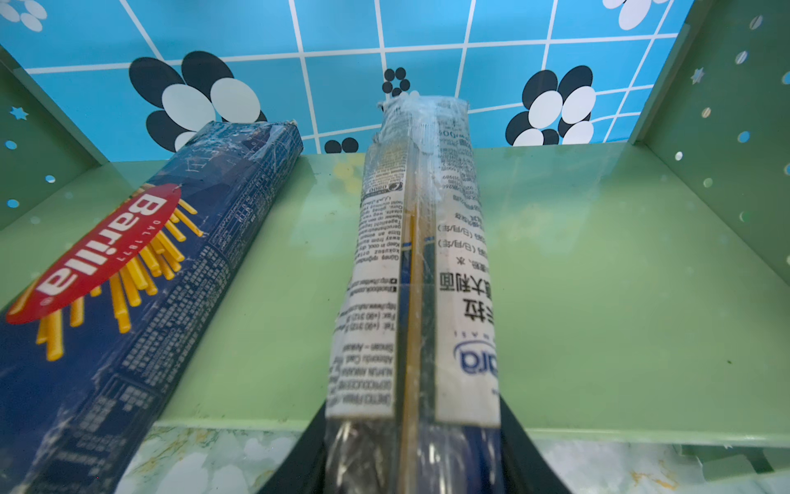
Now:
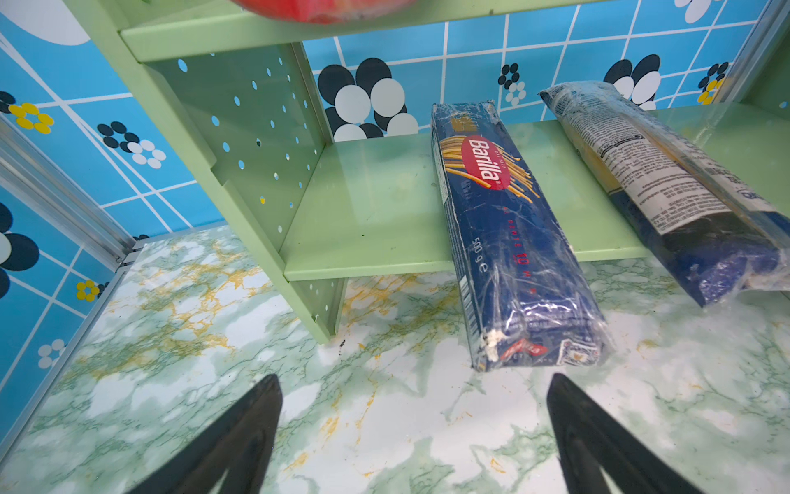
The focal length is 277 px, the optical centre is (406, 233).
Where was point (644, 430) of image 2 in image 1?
out of view
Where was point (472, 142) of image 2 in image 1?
[141, 200]
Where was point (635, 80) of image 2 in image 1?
[563, 96]
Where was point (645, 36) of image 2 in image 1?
[568, 42]
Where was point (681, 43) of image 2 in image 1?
[617, 53]
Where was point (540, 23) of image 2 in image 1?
[424, 19]
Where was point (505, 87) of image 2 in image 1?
[393, 96]
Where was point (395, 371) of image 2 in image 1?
out of view
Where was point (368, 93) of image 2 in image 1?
[206, 95]
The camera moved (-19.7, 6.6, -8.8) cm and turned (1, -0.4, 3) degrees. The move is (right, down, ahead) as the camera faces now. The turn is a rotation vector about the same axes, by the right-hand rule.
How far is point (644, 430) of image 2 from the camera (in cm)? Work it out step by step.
In image 1: out of view, so can't triangulate
Estimated depth ~ 22.8 cm
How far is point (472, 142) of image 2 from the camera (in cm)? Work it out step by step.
In image 1: (141, 200)
Lens distortion: small
Corrected for the turn = (141, 200) rotated by (-1, 0.4, -3) degrees = (144, 219)
Disparity in x = 144 - 472 = -328 px
Pixels from centre = 144 - 406 = -262 px
Depth = (focal length * move right - pixels from centre * move ahead) / disparity = (277 * (-19.7) - (-262) * (-8.8)) / (-328) = (-5456.9 - 2305.6) / (-328) = -7762.5 / (-328) = 23.7 cm
